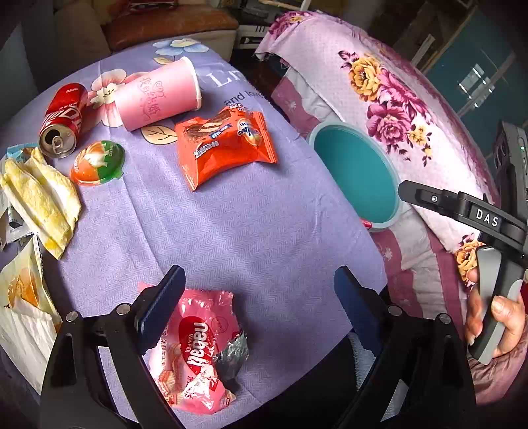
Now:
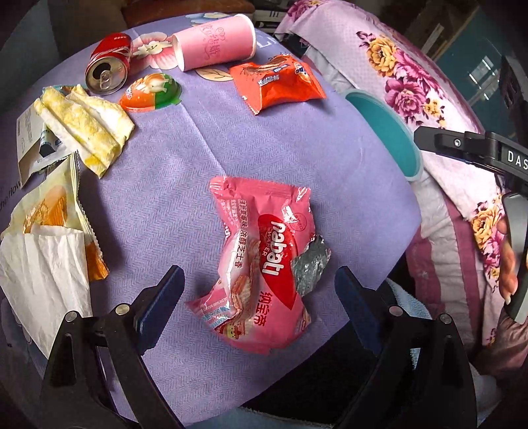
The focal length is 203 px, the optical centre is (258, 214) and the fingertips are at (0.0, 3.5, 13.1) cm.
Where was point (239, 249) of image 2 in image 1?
[161, 353]
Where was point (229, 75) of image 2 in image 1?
[174, 134]
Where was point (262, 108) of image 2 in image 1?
[199, 183]
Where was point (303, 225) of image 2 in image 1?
[224, 327]
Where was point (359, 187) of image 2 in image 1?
[307, 264]
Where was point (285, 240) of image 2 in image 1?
[207, 339]
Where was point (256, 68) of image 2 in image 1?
[200, 126]
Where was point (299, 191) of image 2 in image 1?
[220, 296]
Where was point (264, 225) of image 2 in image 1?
[186, 329]
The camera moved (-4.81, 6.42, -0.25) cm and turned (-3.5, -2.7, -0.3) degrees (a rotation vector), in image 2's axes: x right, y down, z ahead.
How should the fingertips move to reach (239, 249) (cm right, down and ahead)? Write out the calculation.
Match in image 1: (161, 353)
Lens distortion: too large to triangulate
Depth ≈ 10.9 cm
Right of the camera = (x − centre x) × depth / focal length = (239 − 258) × 10.9 / 203 = -1.0 cm
Down from the camera = (y − centre y) × depth / focal length = (249 − 214) × 10.9 / 203 = 1.9 cm
From the fingertips = (right, down, depth) − fingertips = (-1.0, 1.9, 10.9) − (0.0, 3.5, 13.1) = (-1.0, -1.6, -2.2) cm
Is that point where the fingertips would close? no
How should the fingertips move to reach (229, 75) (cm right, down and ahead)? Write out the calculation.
Match in image 1: (174, 134)
Lens distortion: too large to triangulate
Depth ≈ 19.9 cm
Right of the camera ≈ -3.5 cm
Down from the camera ≈ -16.5 cm
From the fingertips = (right, down, depth) − fingertips = (-3.5, -16.5, 19.9) − (0.0, 3.5, 13.1) = (-3.5, -20.0, 6.8) cm
Is that point where the fingertips would close? no
